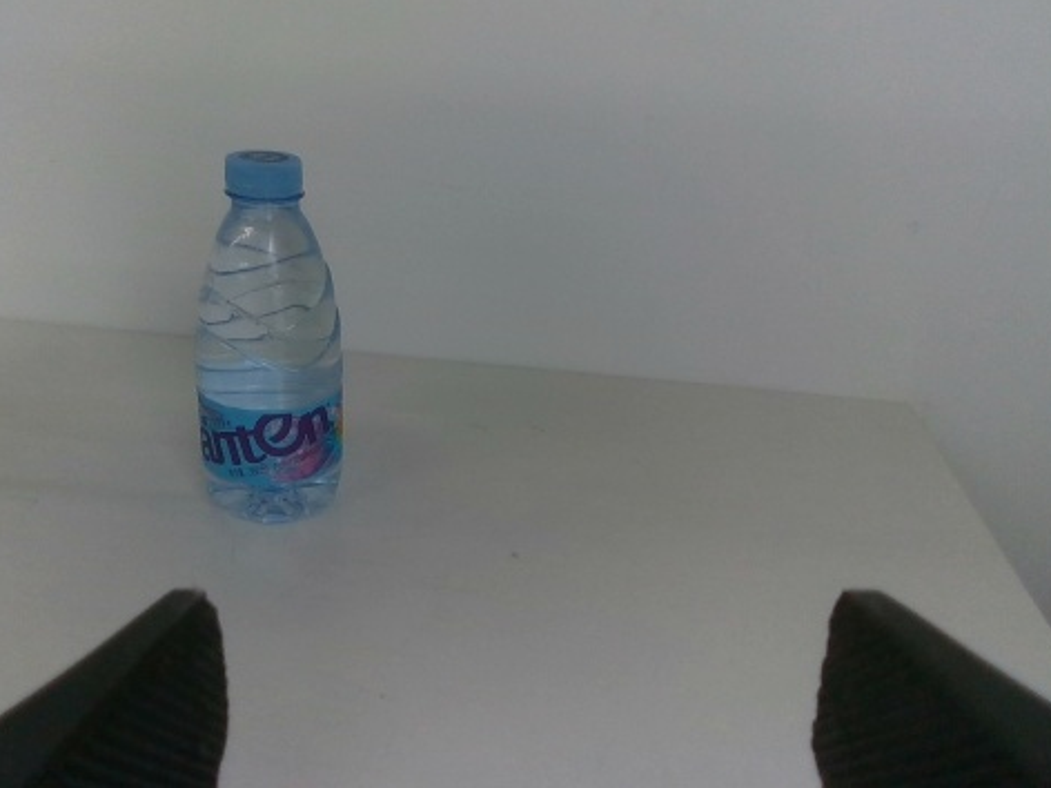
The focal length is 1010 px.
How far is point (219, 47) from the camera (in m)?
0.61
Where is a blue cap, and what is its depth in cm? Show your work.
Location: (261, 172)
Endpoints: (226, 175), (301, 175)
Span in pixels = 301 - 226 = 75 px
Physical span ~ 3.2 cm
Distance from the camera = focal length * physical span / span in pixels = 1010 * 3.2 / 75 = 43.1 cm
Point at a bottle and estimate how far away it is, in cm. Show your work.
Location: (270, 330)
Endpoints: (269, 152), (269, 521)
Span in pixels = 521 - 152 = 369 px
Physical span ~ 17.1 cm
Distance from the camera = focal length * physical span / span in pixels = 1010 * 17.1 / 369 = 46.8 cm
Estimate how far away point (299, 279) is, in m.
0.45
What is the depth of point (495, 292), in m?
0.65
